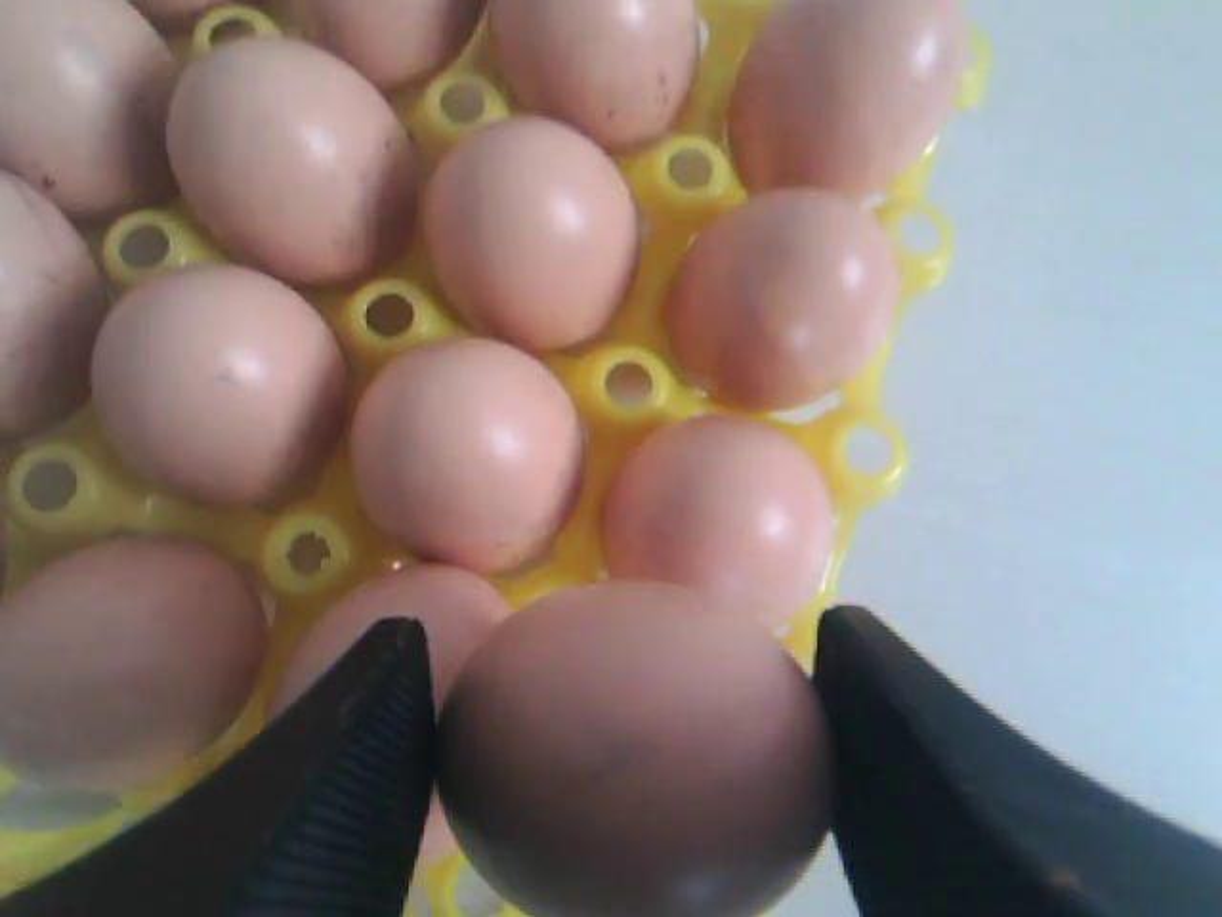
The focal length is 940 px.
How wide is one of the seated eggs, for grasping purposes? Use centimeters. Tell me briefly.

One of the seated eggs is roughly 4.2 cm across.

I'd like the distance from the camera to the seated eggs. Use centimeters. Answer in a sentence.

As far as I can tell, the seated eggs are 15.7 cm from the camera.

